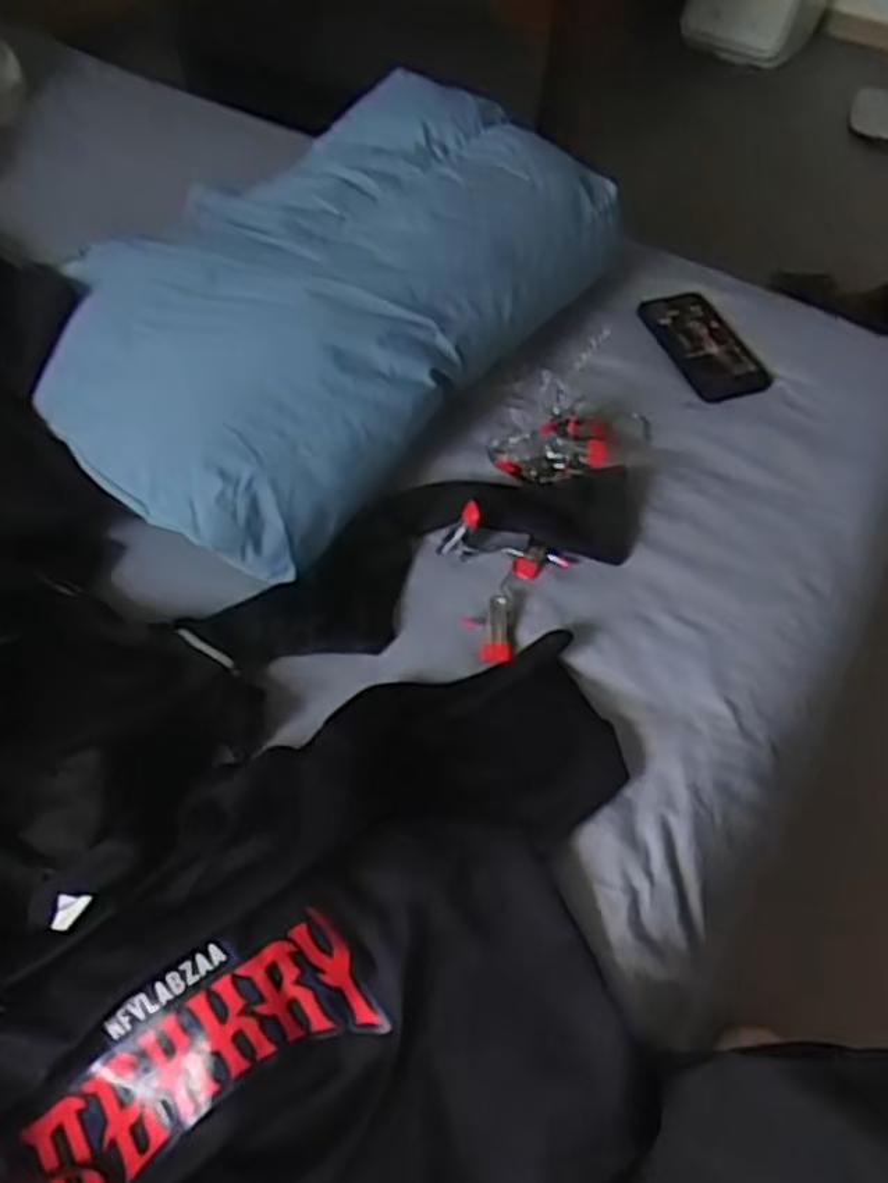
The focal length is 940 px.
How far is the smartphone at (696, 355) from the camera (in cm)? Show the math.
Opposite edges: (663, 297), (741, 397)
Physical size across the view ≈ 13.8 cm
Apparent size = √((741 - 663)² + (397 - 297)²) = 127 px
Depth = focal length · physical size / apparent size = 940 · 13.8 / 127 = 102.1 cm
